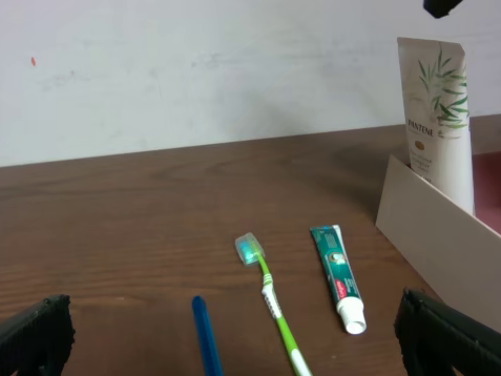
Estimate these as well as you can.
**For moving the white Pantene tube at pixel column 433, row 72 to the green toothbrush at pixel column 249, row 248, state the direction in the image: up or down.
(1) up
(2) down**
(2)

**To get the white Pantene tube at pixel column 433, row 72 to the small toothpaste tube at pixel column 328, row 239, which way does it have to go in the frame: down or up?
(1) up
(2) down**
(2)

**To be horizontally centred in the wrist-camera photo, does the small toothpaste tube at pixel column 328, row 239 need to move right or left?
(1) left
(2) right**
(1)

